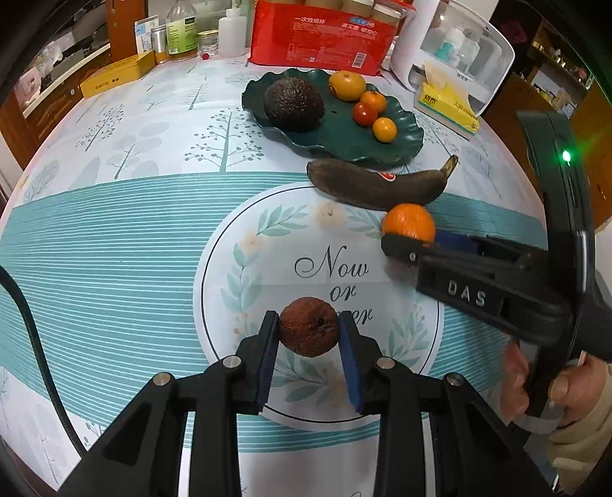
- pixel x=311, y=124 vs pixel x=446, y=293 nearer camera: Pixel x=446, y=293
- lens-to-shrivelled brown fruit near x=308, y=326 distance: 10.4 cm
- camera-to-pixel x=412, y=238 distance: 15.1 cm
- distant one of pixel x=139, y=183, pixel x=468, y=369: Pixel x=139, y=183
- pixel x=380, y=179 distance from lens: 18.3 cm
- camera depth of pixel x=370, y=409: 6.3 cm
